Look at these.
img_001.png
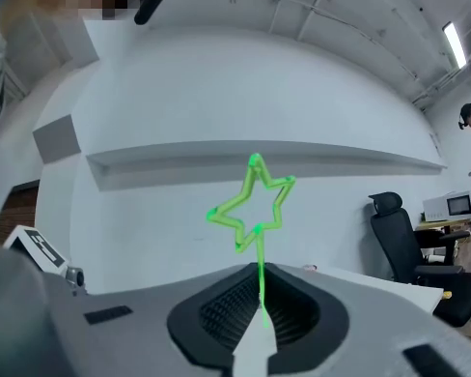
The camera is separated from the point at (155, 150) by 72.9 cm.
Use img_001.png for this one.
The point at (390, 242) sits 56.7 cm from the camera.
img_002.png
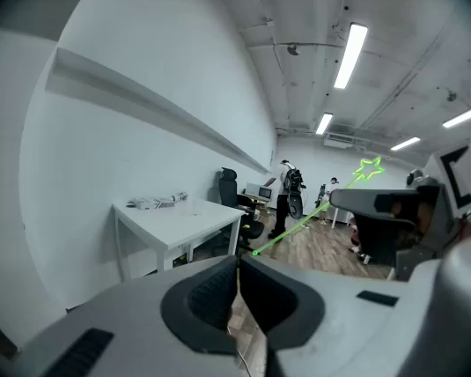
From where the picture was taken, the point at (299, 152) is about 494.4 cm away.
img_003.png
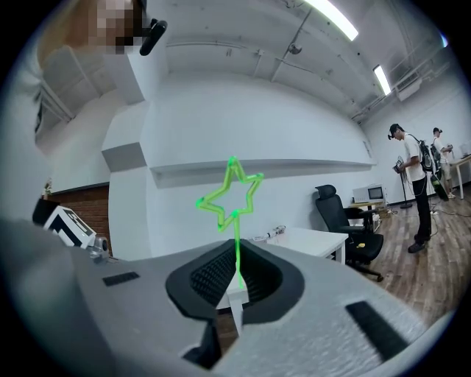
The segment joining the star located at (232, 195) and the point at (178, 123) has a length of 91.6 cm.
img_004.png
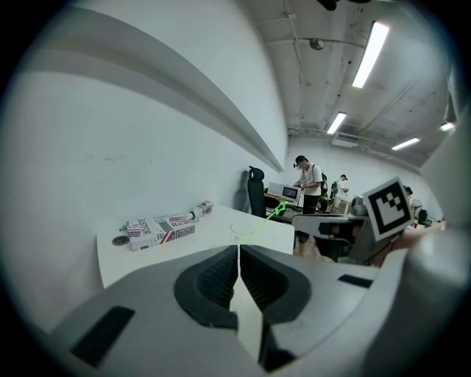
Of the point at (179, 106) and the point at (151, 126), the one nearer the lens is the point at (151, 126).
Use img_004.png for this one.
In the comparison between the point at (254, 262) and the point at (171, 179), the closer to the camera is the point at (254, 262).
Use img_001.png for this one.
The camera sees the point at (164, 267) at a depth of 66.2 cm.
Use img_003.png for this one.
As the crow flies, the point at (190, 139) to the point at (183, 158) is 20.4 cm.
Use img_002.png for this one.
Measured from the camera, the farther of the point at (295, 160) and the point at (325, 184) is the point at (295, 160).
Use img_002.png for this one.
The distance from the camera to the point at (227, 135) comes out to 160.4 cm.
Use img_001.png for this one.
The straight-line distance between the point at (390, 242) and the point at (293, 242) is 66.1 cm.
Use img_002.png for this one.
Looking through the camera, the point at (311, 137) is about 475.1 cm away.
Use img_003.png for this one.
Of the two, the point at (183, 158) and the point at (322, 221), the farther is the point at (322, 221).
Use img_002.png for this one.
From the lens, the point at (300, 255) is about 194.3 cm away.
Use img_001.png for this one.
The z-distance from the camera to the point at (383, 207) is 68.3 cm.
